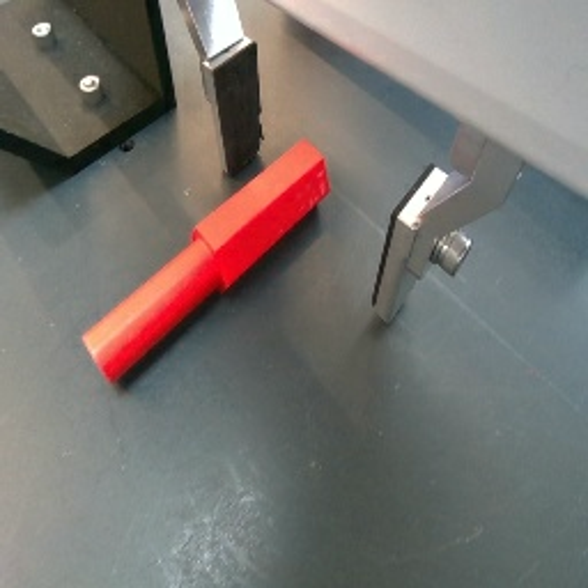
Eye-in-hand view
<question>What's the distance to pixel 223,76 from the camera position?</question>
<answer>Approximately 5.8 in.</answer>
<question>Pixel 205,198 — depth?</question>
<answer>That's 6.2 in.</answer>
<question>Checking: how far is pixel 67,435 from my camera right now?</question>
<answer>Roughly 4.4 in.</answer>
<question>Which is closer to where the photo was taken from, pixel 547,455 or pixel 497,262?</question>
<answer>Pixel 547,455 is closest.</answer>
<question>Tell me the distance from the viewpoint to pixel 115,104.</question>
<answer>About 6.8 in.</answer>
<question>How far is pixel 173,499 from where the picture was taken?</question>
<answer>4.2 in.</answer>
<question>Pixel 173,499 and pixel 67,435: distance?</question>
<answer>Best guess: 1.5 in.</answer>
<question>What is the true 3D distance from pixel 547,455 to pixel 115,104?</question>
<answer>Straight line: 8.2 in.</answer>
